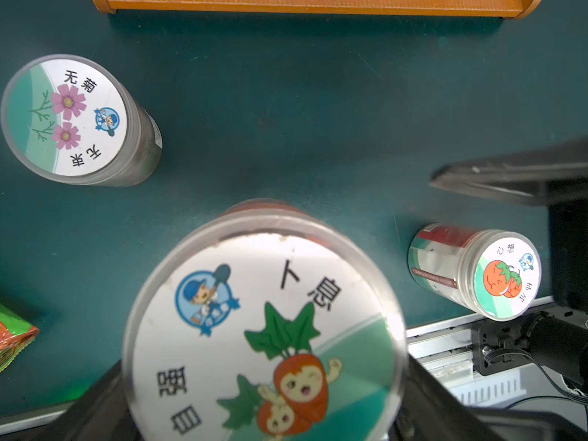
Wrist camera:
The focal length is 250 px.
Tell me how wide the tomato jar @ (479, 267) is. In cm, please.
7.7 cm.
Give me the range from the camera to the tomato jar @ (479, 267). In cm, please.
23.5 cm.
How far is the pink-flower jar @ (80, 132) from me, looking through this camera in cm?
17.2 cm.
